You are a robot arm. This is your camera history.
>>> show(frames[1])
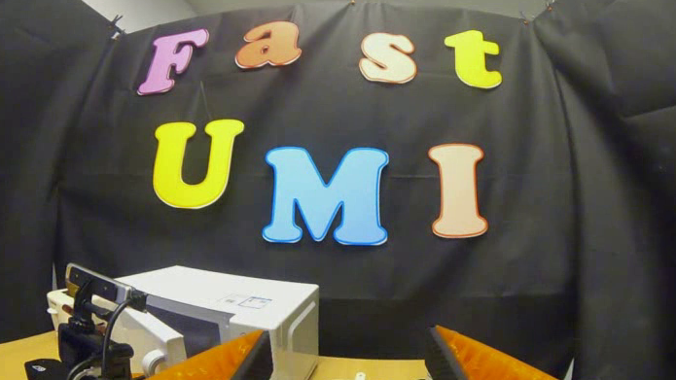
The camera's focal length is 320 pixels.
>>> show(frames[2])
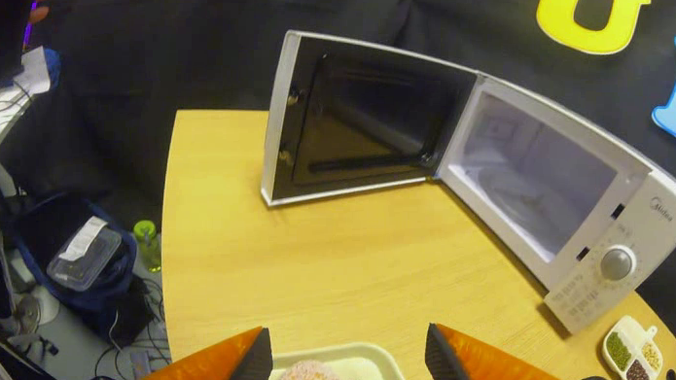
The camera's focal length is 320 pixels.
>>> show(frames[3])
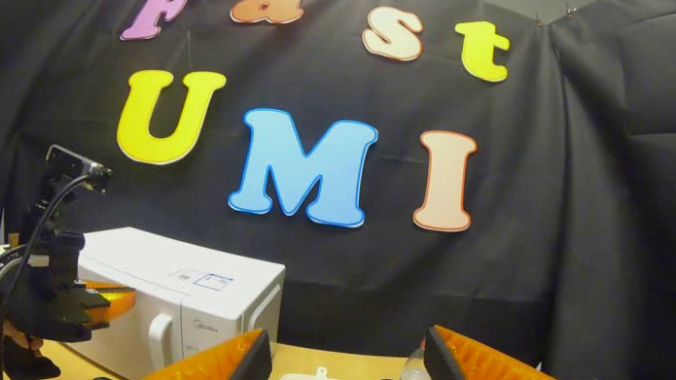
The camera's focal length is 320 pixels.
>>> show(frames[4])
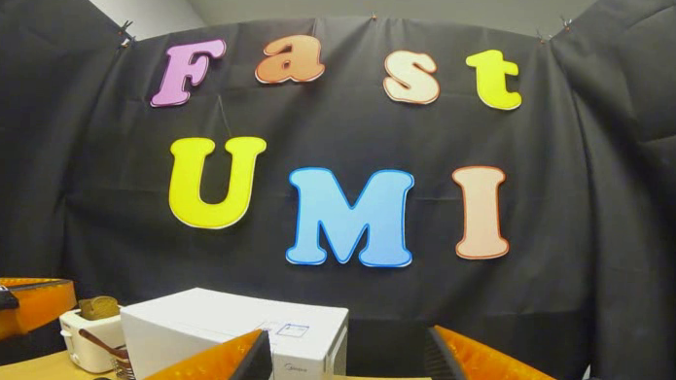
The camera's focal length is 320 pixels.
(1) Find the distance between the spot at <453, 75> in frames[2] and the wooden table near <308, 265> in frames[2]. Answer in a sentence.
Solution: The distance is about 0.351 meters.
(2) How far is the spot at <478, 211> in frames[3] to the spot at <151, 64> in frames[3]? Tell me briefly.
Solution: Roughly 1.076 meters in a straight line.
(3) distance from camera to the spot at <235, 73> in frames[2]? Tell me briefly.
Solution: Around 1.034 meters.
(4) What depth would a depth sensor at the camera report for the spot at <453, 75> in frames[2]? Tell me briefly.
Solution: 0.398 meters from the camera.
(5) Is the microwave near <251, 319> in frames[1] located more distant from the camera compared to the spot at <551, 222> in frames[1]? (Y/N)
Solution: N
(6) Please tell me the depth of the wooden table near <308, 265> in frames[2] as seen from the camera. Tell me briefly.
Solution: 0.329 meters, roughly.
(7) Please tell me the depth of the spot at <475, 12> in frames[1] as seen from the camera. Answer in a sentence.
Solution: That's 0.908 meters.
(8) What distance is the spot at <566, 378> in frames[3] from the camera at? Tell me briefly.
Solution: Looks like 0.472 meters.
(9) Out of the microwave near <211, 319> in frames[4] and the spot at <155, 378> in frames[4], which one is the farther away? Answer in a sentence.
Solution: The microwave near <211, 319> in frames[4] is farther.
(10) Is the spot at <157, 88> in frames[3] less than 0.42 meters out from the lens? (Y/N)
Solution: N
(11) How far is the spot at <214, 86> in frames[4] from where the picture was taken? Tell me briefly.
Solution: 0.968 meters from the camera.
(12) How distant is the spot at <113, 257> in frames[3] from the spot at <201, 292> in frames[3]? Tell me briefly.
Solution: Somewhere around 0.193 meters.
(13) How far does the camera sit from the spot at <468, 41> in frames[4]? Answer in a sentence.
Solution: I'd say 0.935 meters.
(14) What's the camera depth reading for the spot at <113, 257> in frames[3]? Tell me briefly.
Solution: About 0.412 meters from the camera.
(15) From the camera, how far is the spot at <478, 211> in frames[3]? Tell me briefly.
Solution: Roughly 0.766 meters.
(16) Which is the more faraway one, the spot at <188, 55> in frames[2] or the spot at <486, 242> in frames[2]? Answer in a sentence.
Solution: It would be the spot at <188, 55> in frames[2].
